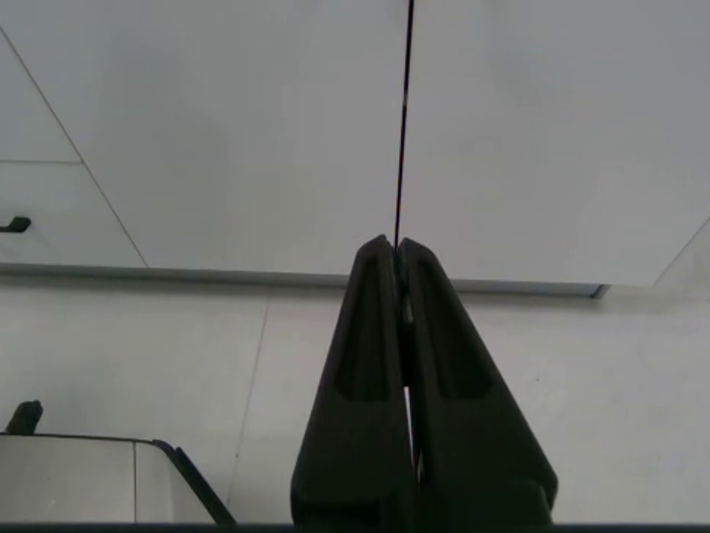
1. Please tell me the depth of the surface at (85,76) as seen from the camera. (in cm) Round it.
48cm.
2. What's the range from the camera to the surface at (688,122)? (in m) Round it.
0.47m.
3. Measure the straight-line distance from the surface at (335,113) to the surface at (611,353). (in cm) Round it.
55cm.
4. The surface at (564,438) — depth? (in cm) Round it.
65cm.
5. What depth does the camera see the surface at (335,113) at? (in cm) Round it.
49cm.
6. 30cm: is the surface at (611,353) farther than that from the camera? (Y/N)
Y.
